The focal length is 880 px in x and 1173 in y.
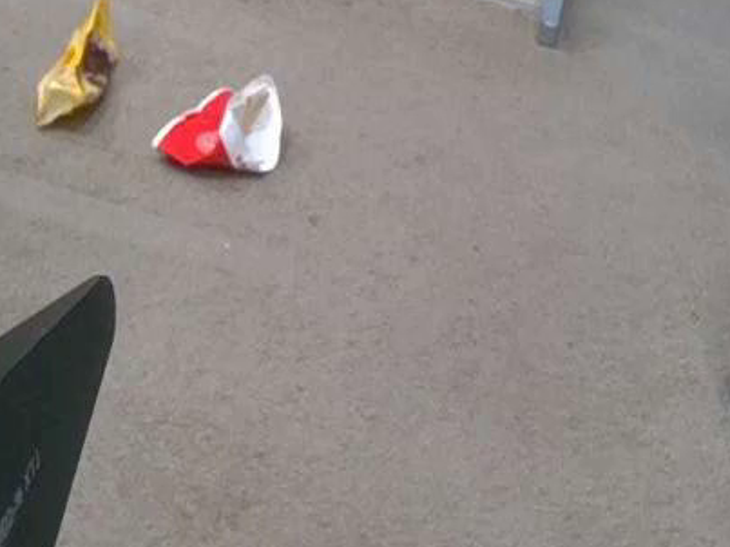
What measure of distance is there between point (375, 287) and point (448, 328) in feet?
0.261

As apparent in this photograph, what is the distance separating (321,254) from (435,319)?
130mm

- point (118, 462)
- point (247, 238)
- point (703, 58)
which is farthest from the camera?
point (703, 58)

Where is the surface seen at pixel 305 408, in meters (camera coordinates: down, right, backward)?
(0.084, -0.048, -0.728)

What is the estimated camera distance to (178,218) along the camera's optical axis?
2.922 ft

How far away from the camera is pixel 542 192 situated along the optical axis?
1075 mm

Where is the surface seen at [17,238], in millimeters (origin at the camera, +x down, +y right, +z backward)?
(-24, -319, -824)

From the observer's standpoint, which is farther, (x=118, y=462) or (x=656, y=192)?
(x=656, y=192)

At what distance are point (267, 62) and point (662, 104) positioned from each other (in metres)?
0.625

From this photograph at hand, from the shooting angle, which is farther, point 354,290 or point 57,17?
point 57,17

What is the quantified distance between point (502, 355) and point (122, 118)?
486mm

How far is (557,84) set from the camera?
1.336 meters

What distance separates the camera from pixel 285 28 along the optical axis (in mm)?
1294

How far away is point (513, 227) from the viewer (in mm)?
1004

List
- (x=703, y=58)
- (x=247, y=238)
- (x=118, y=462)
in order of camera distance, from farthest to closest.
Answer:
(x=703, y=58)
(x=247, y=238)
(x=118, y=462)

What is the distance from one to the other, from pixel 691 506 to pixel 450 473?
0.675 feet

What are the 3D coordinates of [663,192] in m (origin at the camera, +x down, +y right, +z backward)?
(-0.078, 0.392, -1.141)

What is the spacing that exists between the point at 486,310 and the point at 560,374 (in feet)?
0.301

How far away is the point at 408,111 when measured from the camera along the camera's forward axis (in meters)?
1.171

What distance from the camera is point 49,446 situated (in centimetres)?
11.2

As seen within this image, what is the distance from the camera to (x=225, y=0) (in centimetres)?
132.1

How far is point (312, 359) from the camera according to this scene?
2.545 feet
